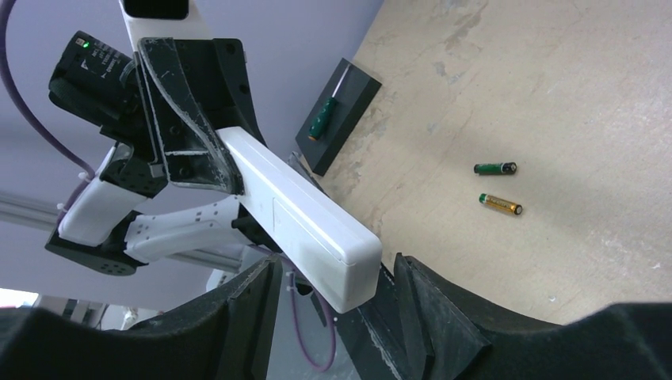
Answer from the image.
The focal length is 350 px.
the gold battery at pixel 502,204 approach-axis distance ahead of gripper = 13.4 cm.
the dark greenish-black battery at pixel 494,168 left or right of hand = Right.
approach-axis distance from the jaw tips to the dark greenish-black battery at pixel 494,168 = 17.4 cm.
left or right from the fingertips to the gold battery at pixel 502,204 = Right.
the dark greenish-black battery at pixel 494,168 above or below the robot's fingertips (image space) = Above.
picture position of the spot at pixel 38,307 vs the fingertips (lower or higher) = Lower.
